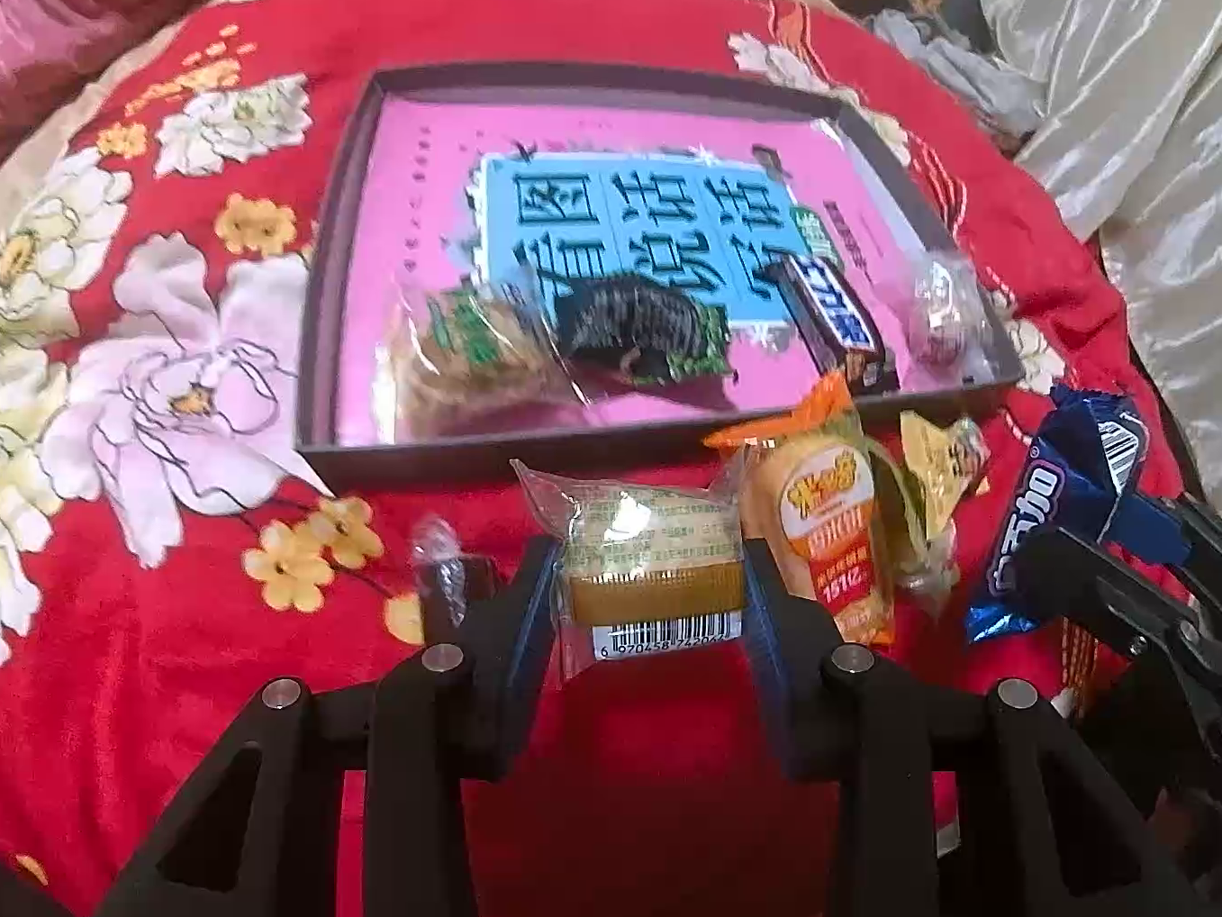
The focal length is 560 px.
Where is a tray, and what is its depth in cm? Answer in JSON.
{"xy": [342, 216], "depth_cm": 19.7}
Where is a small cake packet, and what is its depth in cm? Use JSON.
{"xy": [653, 567], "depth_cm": 10.1}
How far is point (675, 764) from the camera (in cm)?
14.7
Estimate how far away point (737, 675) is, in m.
0.165
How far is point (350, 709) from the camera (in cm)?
6.6
